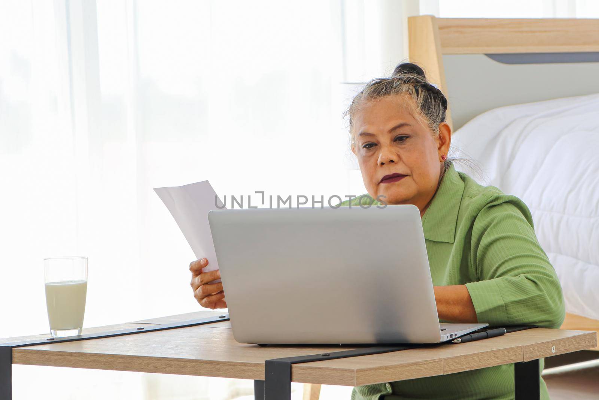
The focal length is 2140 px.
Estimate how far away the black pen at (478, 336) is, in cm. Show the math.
Edges: (452, 341), (506, 330)
Real size across the view ≈ 8.8 cm
Size in the image = √((506 − 452)² + (341 − 330)²) = 55 px
Depth = focal length × real size ÷ size in the image = 2140 × 8.8 ÷ 55 = 342.4 cm
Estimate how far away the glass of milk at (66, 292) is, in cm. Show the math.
Edges: (64, 257), (64, 336)
Real size across the view ≈ 13.5 cm
Size in the image = 336 − 257 = 79 px
Depth = focal length × real size ÷ size in the image = 2140 × 13.5 ÷ 79 = 365.7 cm
